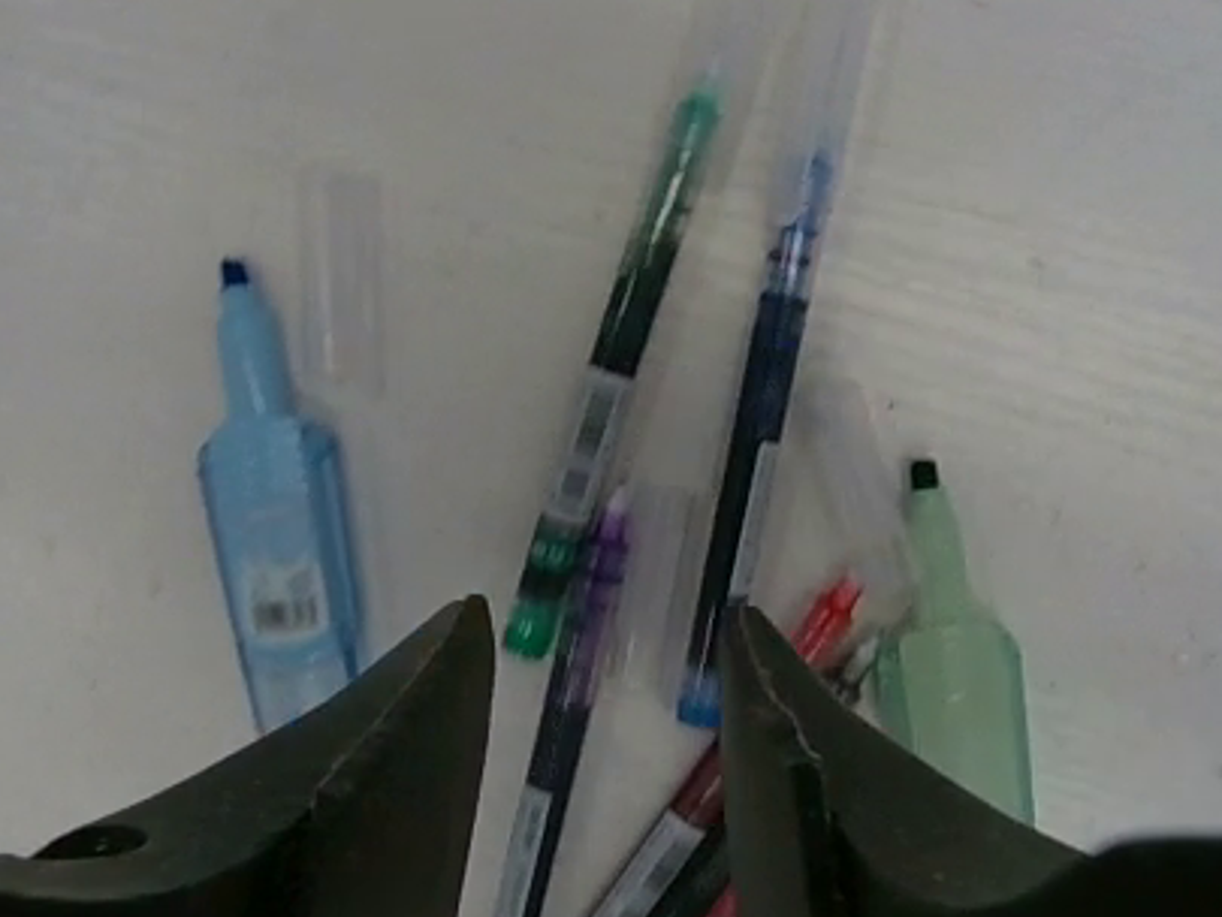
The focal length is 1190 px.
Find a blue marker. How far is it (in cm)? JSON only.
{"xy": [273, 463], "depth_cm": 22.7}
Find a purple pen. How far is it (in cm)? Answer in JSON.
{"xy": [601, 562], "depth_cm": 23.2}
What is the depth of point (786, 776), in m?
0.09
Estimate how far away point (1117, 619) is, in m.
0.23
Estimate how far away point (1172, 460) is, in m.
0.23
